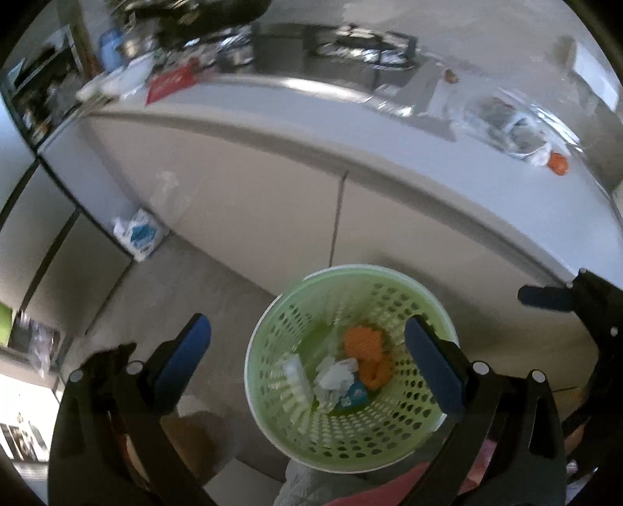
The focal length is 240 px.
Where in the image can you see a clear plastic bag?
(506, 129)

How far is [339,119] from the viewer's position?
21.5cm

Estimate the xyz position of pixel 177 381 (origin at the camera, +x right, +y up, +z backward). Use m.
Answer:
(-0.048, -0.047, -0.070)

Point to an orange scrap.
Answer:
[558,164]

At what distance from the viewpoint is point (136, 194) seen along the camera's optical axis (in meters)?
0.97

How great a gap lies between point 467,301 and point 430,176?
212mm

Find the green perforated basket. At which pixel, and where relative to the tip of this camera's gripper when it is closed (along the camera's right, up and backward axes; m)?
(273, 343), offset (-0.047, -0.088, -0.181)

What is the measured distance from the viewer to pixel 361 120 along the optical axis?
21.4 cm

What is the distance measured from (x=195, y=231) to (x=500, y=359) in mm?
993

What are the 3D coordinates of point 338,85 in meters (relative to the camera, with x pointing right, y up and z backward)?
(0.039, 0.210, -0.243)

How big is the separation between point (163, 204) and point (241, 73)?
0.67 metres

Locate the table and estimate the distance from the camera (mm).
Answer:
[273, 101], 238 mm

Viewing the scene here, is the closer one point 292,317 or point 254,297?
point 292,317

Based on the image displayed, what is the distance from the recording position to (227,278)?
102.1cm

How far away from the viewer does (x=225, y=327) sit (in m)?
0.92

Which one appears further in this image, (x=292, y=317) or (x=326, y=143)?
(x=292, y=317)

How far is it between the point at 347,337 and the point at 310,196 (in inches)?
11.14

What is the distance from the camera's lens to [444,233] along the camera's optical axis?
22.0 centimetres

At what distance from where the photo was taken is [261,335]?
26.9 cm

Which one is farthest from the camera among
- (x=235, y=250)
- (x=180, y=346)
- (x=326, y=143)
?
(x=235, y=250)

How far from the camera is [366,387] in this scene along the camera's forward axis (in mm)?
413
